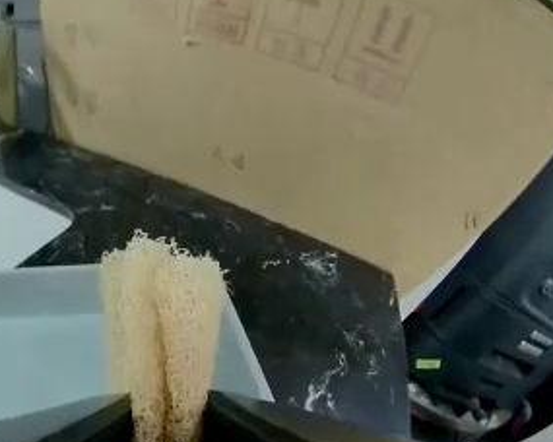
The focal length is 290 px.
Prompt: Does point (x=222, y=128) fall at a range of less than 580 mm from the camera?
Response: yes

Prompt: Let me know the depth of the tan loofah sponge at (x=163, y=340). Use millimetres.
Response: 91 mm

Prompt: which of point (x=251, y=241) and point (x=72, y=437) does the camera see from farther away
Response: point (x=251, y=241)

